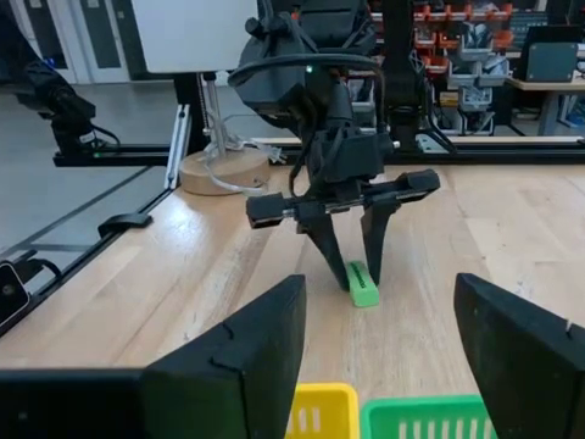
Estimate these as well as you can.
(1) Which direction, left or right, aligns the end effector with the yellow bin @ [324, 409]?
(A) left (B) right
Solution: A
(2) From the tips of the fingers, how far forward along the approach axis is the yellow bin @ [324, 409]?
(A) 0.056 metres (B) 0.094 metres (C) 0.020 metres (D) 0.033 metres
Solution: A
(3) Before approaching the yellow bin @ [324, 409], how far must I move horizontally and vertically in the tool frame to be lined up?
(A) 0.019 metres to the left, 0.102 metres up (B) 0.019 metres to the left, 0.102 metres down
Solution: B
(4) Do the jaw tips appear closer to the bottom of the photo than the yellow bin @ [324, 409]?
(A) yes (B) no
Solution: B
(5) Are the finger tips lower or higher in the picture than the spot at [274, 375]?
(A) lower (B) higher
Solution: B
